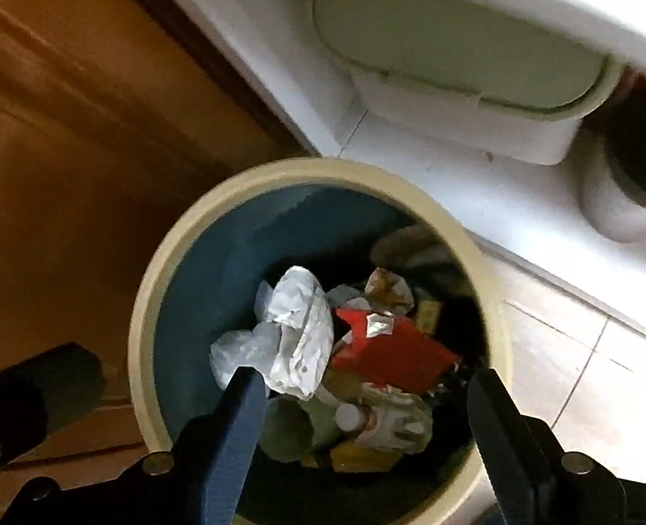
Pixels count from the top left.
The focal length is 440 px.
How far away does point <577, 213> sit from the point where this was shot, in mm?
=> 346 mm
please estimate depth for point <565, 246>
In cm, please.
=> 35.2 cm
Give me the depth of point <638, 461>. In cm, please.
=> 31.7 cm
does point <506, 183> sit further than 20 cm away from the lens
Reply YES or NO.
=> YES
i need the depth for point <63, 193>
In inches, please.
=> 10.7 in
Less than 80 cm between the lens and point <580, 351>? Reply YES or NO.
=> YES
